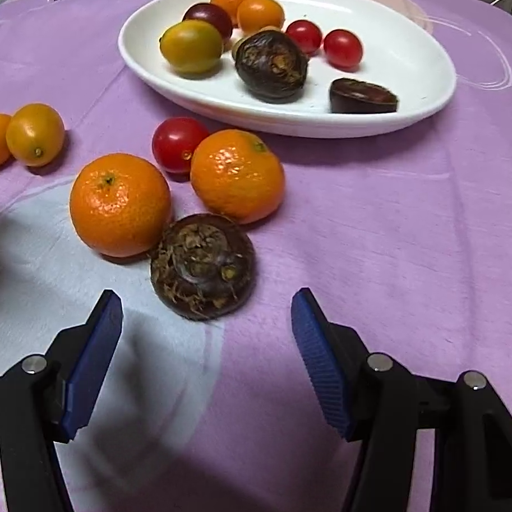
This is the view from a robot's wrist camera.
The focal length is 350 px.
11 cm wide hole, the tangerine seen at column 118, row 194 pass or not
Yes

How far does the tangerine seen at column 118, row 194 lie from the point of view of this shot, in cm? Digits only.
13.2

which one is more distant the white plate or the dark brown fruit seen at column 202, row 261
white plate

Estimate the dark brown fruit seen at column 202, row 261's real width, not how big it looks in the image. Answer in cm. Digits only.
4.0

Need depth of the tomato seen at column 342, row 47 from the camera. Answer in cm. Digits only.
21.6

